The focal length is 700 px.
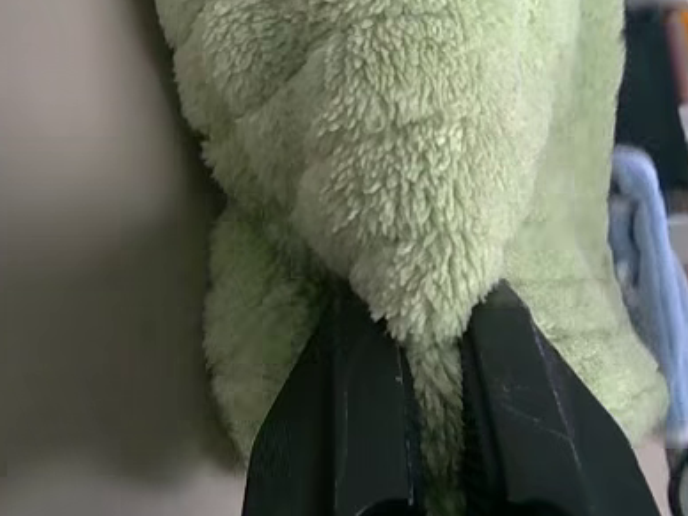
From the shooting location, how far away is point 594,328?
12.0 centimetres

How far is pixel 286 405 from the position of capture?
69 mm

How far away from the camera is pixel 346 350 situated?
70mm

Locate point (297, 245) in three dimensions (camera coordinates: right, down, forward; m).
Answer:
(-0.006, -0.002, 0.088)

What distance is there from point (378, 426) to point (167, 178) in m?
0.051

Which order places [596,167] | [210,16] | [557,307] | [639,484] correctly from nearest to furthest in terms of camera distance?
1. [639,484]
2. [210,16]
3. [557,307]
4. [596,167]

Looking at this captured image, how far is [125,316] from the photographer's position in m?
0.089

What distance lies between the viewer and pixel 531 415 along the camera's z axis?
6.6 cm

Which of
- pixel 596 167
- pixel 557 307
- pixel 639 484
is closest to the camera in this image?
pixel 639 484

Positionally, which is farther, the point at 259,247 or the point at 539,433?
the point at 259,247

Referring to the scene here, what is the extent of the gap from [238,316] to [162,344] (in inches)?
0.44

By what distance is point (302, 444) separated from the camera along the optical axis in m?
0.066

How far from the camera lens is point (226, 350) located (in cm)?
9.3

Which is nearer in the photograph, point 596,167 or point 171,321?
point 171,321

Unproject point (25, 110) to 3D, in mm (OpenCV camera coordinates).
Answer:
(-37, -17, 80)

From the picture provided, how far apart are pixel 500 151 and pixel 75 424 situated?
0.058 meters

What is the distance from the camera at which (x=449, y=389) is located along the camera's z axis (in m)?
0.072

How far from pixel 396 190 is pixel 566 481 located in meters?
0.032

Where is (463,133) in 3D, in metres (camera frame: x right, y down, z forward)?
(0.013, -0.014, 0.076)

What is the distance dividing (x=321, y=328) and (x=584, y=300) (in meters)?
0.063

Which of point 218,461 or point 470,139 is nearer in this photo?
point 470,139

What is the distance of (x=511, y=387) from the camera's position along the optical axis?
0.067m
